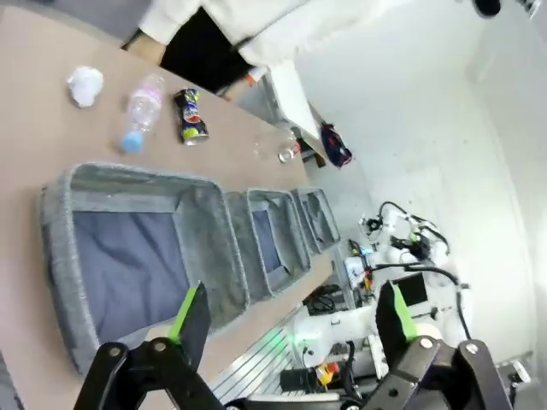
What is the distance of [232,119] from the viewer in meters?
0.82

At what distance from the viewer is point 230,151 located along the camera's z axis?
75.4cm

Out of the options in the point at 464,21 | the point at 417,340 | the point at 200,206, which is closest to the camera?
the point at 417,340

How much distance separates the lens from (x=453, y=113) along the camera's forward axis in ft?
10.87

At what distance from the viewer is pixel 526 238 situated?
2.86 meters

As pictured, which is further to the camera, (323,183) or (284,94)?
(323,183)

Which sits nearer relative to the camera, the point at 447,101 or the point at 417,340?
the point at 417,340

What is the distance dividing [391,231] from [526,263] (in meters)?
2.47

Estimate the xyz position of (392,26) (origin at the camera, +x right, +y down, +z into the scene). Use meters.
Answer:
(0.996, -1.590, 2.226)

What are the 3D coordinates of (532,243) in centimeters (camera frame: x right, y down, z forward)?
(297.1, 40.1, 272.6)

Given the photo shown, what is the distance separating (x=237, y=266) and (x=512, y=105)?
3363 mm

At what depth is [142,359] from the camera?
0.09m

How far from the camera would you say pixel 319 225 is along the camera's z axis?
3.815 feet

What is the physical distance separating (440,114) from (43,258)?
406.4 centimetres

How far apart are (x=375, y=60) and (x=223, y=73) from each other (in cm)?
253.3

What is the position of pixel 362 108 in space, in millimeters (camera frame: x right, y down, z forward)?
(1102, -1305, 3773)

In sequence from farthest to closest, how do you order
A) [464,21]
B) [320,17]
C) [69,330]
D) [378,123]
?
[378,123] → [464,21] → [320,17] → [69,330]

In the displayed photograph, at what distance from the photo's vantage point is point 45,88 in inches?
12.29

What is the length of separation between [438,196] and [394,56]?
68.29 inches

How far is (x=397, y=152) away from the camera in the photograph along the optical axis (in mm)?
3615

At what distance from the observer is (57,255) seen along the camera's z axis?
24.8 cm

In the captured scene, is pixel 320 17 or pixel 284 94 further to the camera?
pixel 284 94

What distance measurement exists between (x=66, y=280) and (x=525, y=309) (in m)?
4.41
